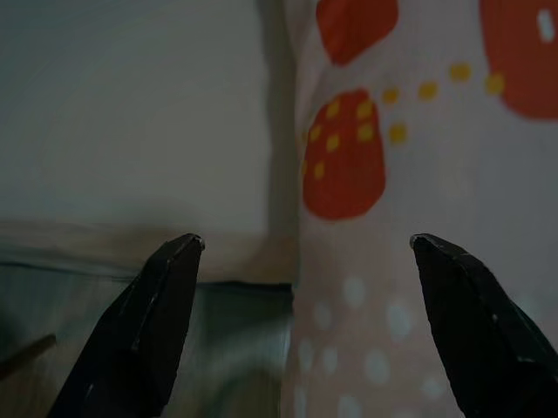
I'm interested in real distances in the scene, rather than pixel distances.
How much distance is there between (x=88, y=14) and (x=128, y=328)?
1.366 feet

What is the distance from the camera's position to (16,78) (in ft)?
1.140

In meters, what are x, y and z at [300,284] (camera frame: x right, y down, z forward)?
(0.010, 0.043, 0.198)

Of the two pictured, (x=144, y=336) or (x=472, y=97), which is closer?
(x=144, y=336)

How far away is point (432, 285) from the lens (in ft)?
0.318

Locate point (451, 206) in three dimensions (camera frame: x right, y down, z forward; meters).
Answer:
(0.073, 0.000, 0.153)

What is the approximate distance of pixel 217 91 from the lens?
0.325 meters

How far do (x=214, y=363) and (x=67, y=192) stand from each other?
0.481 meters

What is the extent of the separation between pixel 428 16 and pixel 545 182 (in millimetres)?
96

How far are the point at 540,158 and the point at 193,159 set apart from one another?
0.798 ft

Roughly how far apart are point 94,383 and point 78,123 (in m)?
0.329

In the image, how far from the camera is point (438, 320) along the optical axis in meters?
0.093

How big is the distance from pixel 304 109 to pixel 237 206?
0.329 ft

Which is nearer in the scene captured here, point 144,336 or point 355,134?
point 144,336

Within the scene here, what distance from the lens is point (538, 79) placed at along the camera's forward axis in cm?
15.7

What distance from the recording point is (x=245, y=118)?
1.027 ft

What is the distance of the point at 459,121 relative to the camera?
16.0 cm

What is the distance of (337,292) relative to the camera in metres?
0.173

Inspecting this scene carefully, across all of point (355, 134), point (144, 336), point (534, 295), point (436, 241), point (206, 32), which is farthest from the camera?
point (206, 32)

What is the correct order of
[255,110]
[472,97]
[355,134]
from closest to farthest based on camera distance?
[472,97] → [355,134] → [255,110]

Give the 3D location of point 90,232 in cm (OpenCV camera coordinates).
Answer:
(-17.1, 2.3, 31.5)

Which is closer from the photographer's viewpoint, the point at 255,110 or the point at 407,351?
the point at 407,351

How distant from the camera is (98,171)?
0.312 m
